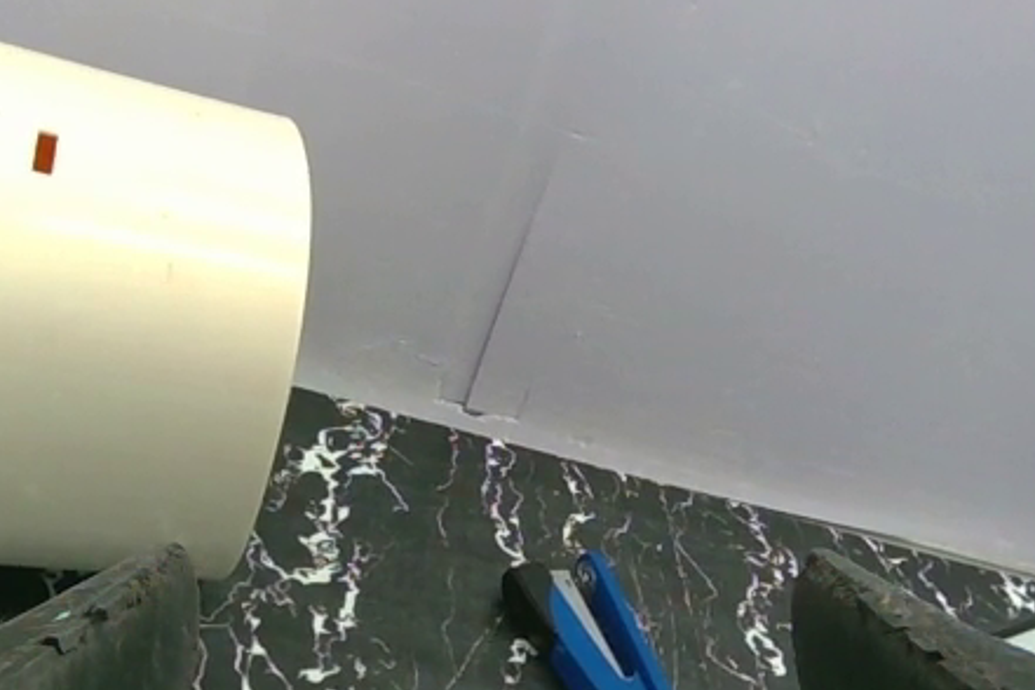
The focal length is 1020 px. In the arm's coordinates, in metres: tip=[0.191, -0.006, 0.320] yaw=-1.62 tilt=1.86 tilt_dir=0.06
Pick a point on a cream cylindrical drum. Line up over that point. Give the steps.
Cream cylindrical drum: at (71, 336)
Spot straight below the gripper: below the image
Offset right in the image: about -0.133 m
Offset up in the image: about 0.240 m
Image right, in the arm's axes = (cos(yaw), sin(yaw)) = (cos(-1.62), sin(-1.62)) = (-0.049, -0.999)
Image up, in the arm's axes = (-sin(yaw), cos(yaw)) = (0.999, -0.049)
Move = offset right * image right + offset up * image up = -0.133 * (-0.049, -0.999) + 0.240 * (0.999, -0.049) = (0.246, 0.121) m
Target = tip + move = (0.191, -0.006) + (0.246, 0.121) = (0.437, 0.115) m
Distance to move = sqrt(0.246^2 + 0.121^2) = 0.274 m
Lined up before moving (within 0.02 m)? 0.274 >= 0.02, so no
